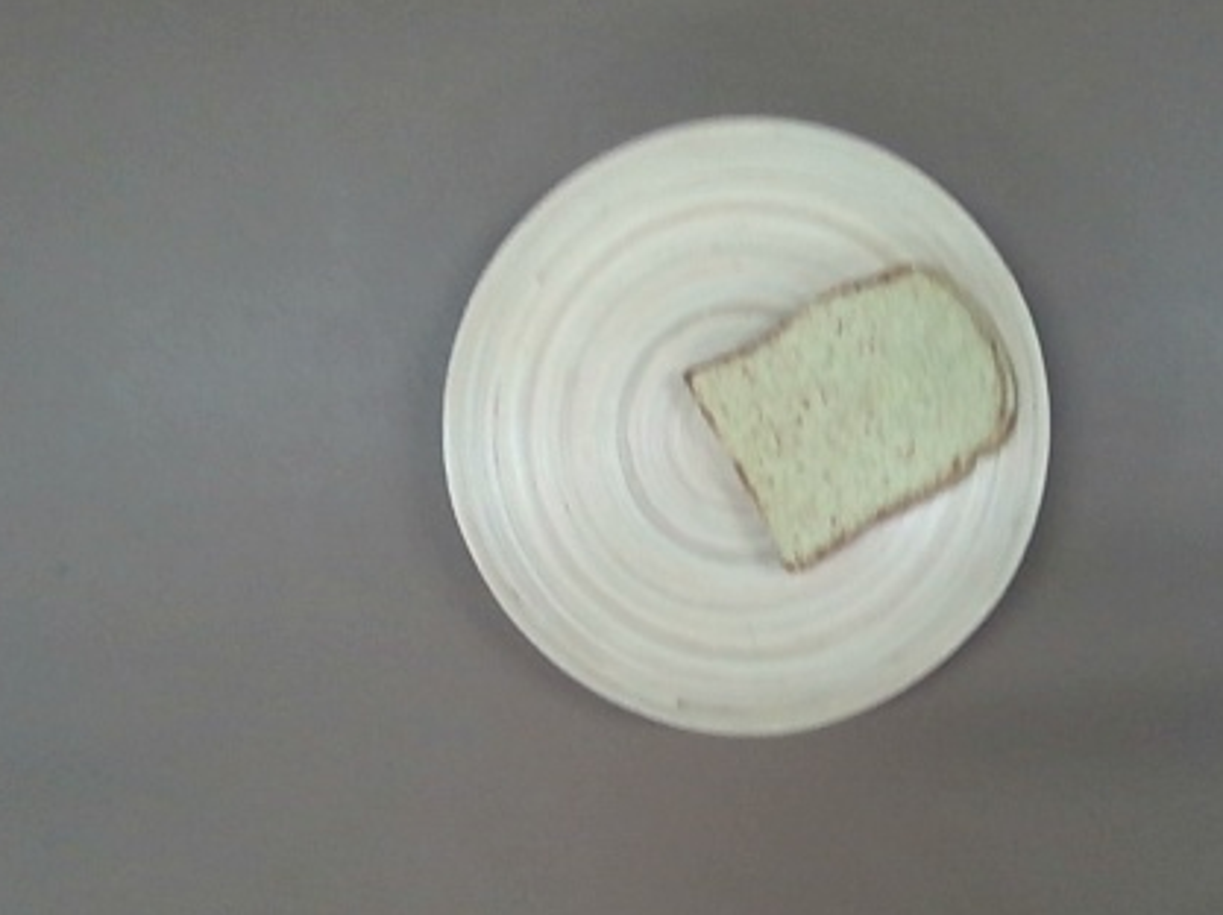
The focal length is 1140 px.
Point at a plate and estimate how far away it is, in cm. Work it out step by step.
Location: (614, 532)
Endpoints: (532, 640), (963, 209)
Size in pixels = √((963 − 532)² + (640 − 209)²) = 610 px
True size ≈ 30.4 cm
Distance = focal length × true size / size in pixels = 1140 × 30.4 / 610 = 56.8 cm
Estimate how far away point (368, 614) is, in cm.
63.2
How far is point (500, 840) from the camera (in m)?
0.648
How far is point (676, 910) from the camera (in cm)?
64.9
